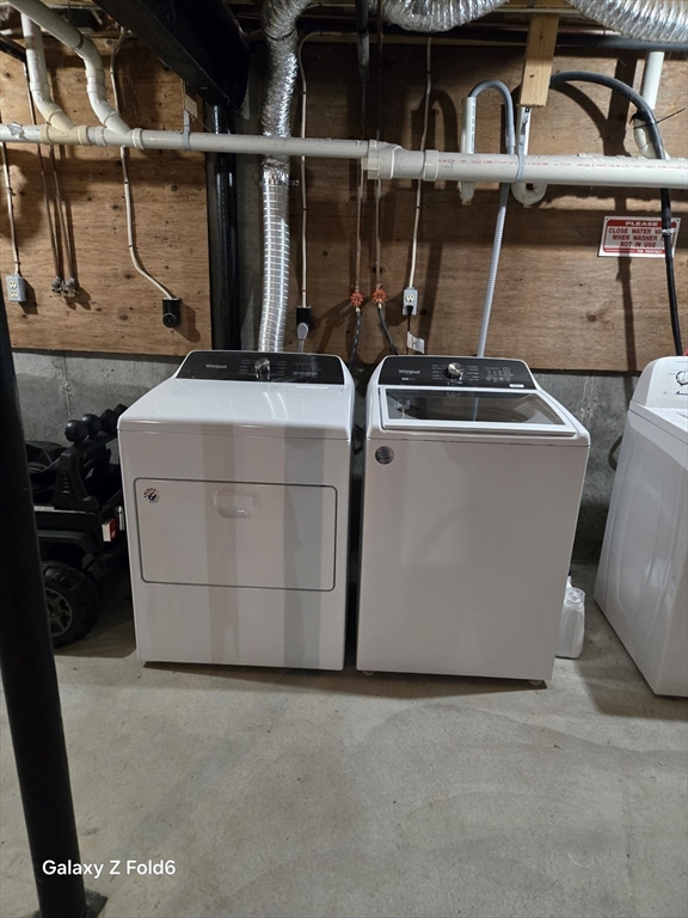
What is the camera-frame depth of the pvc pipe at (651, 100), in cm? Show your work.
Edges: (652, 51), (642, 156)
Real span across the line of sight ~ 36.8 cm
Span in pixels = sqrt((652 - 642)**2 + (156 - 51)**2) = 105 px
Focal length ~ 610 px
Distance = focal length * real span / span in pixels = 610 * 36.8 / 105 = 213.8 cm
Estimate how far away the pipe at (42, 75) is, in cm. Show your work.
Edges: (21, 14), (62, 132)
Real span across the line of sight ~ 43.7 cm
Span in pixels = sqrt((62 - 21)**2 + (132 - 14)**2) = 125 px
Distance = focal length * real span / span in pixels = 610 * 43.7 / 125 = 213.3 cm
